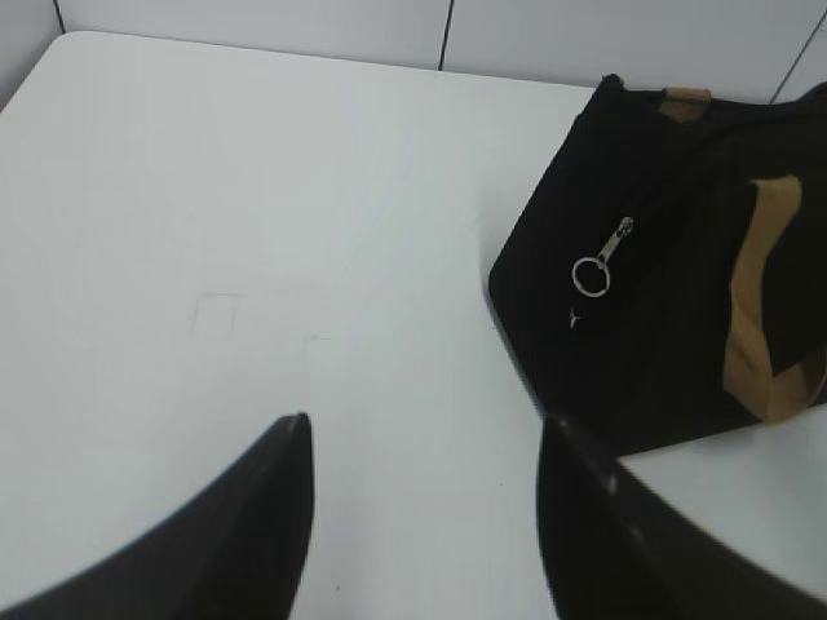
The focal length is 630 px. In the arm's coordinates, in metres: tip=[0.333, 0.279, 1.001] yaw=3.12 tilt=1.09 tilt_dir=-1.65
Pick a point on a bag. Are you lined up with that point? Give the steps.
Bag: pixel (646, 311)
Where the gripper would land if lowered vertically: below the image
Offset right in the image ≈ 0.129 m
Offset up in the image ≈ 0.155 m
Image right, in the arm's axes = (cos(yaw), sin(yaw)) = (cos(3.12), sin(3.12)) = (-1.000, 0.022)
Image up, in the arm's axes = (-sin(yaw), cos(yaw)) = (-0.022, -1.000)
Move = offset right × image right + offset up × image up = 0.129 × (-1.000, 0.022) + 0.155 × (-0.022, -1.000) = (-0.132, -0.152) m
Goal = tip + move = (0.333, 0.279) + (-0.132, -0.152) = (0.201, 0.127) m
Length of the move = √((-0.132)² + (-0.152)²) = 0.201 m
Lined up (within 0.02 m)? 0.201 ≥ 0.02, so no
